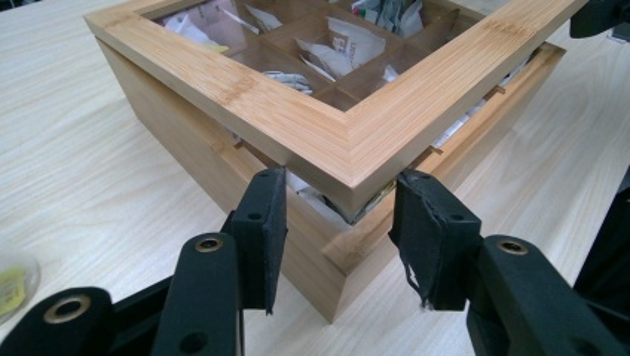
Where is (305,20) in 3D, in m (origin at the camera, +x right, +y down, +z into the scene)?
(-0.007, -0.116, 0.236)

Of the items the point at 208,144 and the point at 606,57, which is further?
the point at 606,57

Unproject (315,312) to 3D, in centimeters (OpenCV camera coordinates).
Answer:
(0.0, 7.6, 18.2)

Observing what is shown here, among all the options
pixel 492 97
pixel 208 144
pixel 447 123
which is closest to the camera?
pixel 447 123

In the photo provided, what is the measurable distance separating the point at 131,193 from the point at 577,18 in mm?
308

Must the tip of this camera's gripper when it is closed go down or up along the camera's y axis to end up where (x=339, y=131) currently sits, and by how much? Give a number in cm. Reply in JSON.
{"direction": "up", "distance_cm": 2.2}

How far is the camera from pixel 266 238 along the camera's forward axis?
0.240 feet

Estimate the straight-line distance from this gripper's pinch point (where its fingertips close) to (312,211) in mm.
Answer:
26

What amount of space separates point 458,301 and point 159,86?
0.604ft

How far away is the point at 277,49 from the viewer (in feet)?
0.685

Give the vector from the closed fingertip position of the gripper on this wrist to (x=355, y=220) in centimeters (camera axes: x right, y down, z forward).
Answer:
(0.7, 1.0, 2.0)

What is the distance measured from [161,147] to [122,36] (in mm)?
93

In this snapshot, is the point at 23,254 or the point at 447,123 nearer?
the point at 447,123

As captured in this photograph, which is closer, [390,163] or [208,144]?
[390,163]

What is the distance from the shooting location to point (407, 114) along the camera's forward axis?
0.349 ft

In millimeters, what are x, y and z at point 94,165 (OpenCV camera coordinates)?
(-167, -10, 242)

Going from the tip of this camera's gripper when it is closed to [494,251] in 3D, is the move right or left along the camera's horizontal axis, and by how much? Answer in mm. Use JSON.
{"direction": "right", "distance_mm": 28}

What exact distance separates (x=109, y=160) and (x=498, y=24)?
273 millimetres

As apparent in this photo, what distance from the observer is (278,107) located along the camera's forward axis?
0.375 ft

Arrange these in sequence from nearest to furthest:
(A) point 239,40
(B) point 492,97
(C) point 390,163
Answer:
(C) point 390,163, (B) point 492,97, (A) point 239,40

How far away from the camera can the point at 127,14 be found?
0.202 metres

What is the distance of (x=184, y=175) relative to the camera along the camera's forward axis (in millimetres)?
238

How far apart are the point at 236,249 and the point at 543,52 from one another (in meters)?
0.245

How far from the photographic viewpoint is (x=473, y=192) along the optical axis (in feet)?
0.772

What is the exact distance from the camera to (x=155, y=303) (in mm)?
64

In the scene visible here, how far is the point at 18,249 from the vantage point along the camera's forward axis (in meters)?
0.199

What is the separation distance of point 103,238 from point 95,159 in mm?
73
